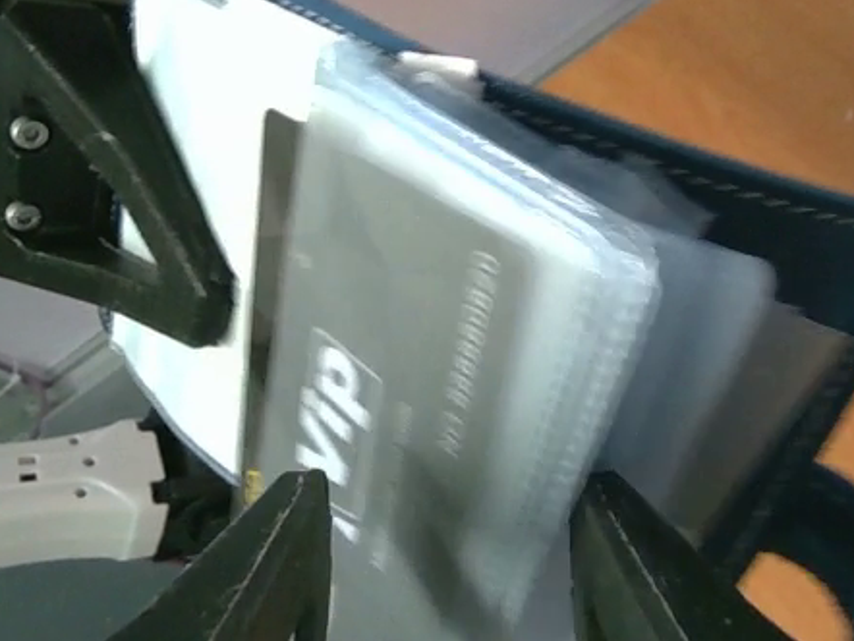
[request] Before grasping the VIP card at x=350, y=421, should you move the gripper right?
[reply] no
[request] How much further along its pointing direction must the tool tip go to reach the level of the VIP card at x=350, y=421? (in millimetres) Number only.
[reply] 15
